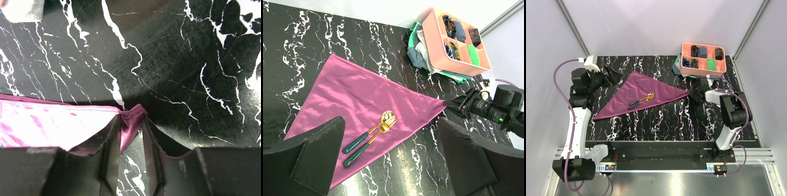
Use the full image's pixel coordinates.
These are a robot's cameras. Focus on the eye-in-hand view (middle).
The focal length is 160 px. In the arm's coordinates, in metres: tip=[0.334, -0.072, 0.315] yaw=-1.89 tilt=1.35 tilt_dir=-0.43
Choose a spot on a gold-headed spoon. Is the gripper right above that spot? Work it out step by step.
Gold-headed spoon: at (372, 130)
Where the gripper would land: (337, 154)
Error right in the image ≈ 0.085 m
Error up in the image ≈ 0.072 m
Image right, in the arm's axes = (cos(yaw), sin(yaw)) = (cos(-1.89), sin(-1.89)) = (-0.314, -0.949)
Image up, in the arm's axes = (-sin(yaw), cos(yaw)) = (0.949, -0.314)
Move = error right × image right + error up × image up = 0.085 × (-0.314, -0.949) + 0.072 × (0.949, -0.314) = (0.042, -0.103) m
Target = tip + move = (0.334, -0.072) + (0.042, -0.103) = (0.376, -0.175) m
Length of the move = √(0.042² + (-0.103)²) = 0.111 m
Lined up (within 0.02 m)? 0.111 ≥ 0.02, so no
